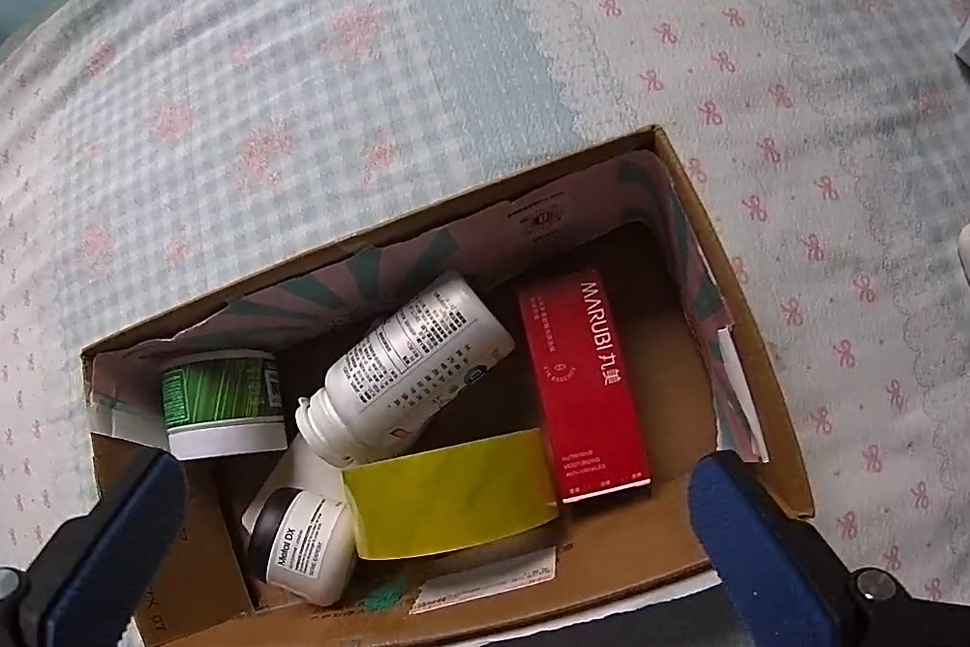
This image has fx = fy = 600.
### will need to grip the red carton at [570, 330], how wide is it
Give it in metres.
Looks like 0.040 metres.

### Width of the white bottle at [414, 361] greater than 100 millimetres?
No.

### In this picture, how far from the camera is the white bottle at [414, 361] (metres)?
About 0.261 metres.

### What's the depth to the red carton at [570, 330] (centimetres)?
About 26.8 centimetres from the camera.

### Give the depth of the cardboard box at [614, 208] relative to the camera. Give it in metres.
Roughly 0.275 metres from the viewpoint.

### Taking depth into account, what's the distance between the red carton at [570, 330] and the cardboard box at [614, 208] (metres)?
Straight line: 0.062 metres.

